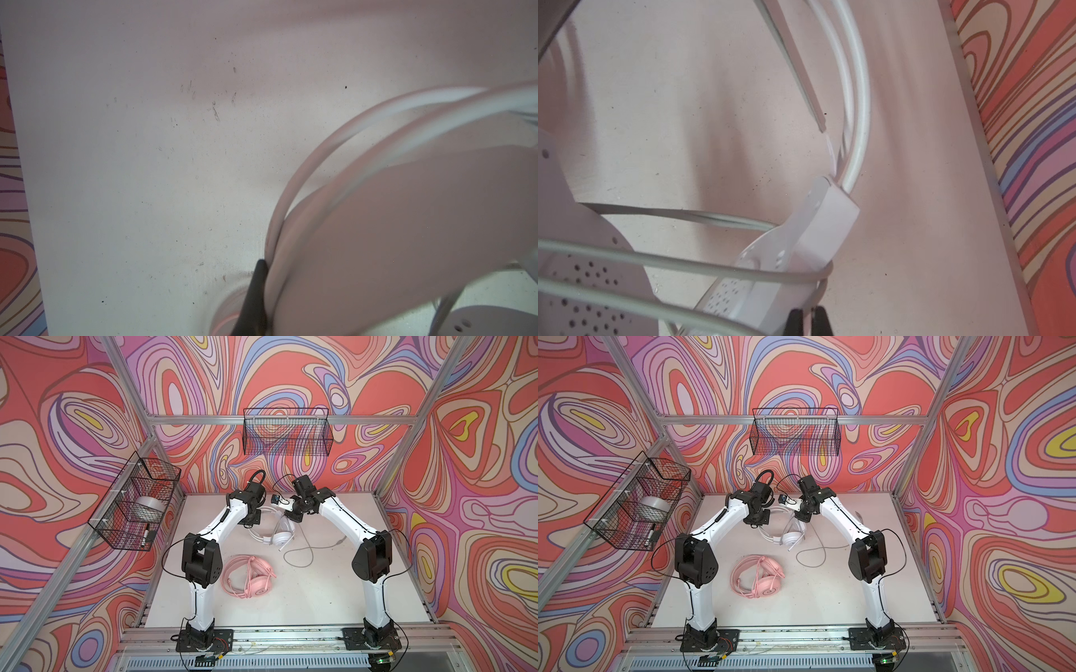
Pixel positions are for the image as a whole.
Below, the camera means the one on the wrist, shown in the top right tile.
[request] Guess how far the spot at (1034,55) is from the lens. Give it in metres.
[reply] ~0.301 m
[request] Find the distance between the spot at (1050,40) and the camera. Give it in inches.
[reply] ~11.3 in
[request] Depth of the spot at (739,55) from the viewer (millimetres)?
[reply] ~271 mm
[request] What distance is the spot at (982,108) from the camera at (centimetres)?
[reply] ~36.7 cm
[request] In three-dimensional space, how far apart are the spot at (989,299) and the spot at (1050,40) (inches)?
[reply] ~11.2 in
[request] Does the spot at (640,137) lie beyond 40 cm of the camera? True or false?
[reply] false
